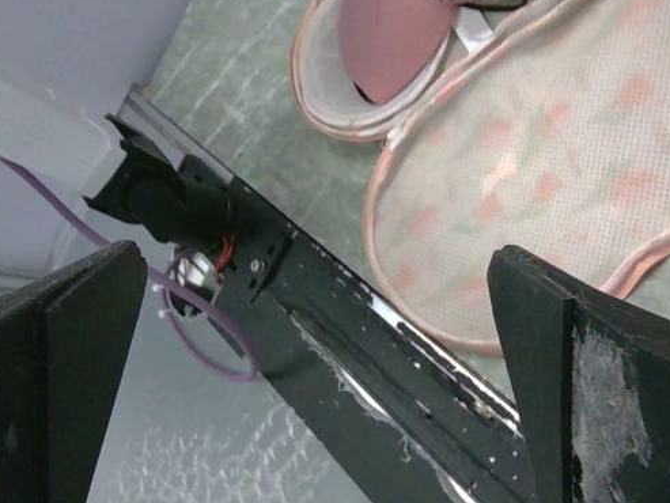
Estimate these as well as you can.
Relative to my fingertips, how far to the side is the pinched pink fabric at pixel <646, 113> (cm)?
right by 19.4
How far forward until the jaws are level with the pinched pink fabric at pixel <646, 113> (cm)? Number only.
18.5
